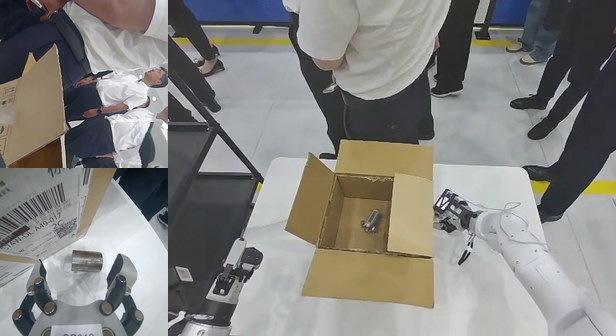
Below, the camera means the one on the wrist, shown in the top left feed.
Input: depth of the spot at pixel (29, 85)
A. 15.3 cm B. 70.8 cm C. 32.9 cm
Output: C
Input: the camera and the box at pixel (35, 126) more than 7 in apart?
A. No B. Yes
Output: B
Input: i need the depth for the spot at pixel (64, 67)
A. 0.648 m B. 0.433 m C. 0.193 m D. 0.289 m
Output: A
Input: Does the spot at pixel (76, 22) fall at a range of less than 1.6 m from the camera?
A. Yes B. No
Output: A
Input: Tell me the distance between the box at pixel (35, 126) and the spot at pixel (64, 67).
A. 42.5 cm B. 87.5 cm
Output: A
